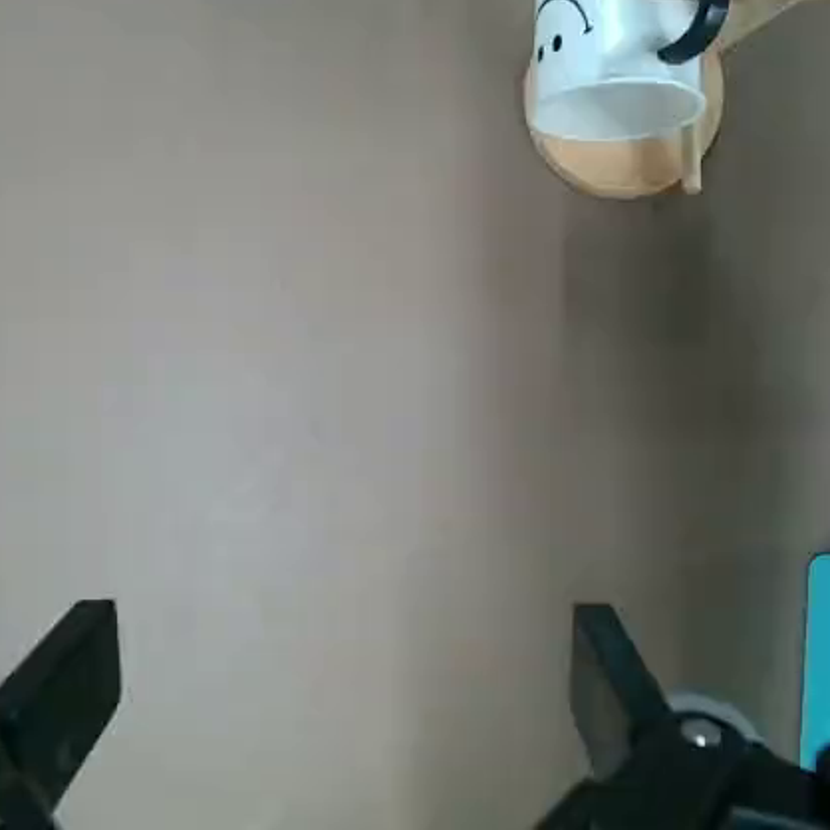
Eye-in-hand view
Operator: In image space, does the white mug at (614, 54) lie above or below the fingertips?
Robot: above
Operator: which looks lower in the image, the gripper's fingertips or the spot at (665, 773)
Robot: the spot at (665, 773)
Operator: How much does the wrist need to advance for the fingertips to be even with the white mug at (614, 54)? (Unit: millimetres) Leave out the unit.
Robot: 250
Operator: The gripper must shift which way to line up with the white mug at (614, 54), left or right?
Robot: right
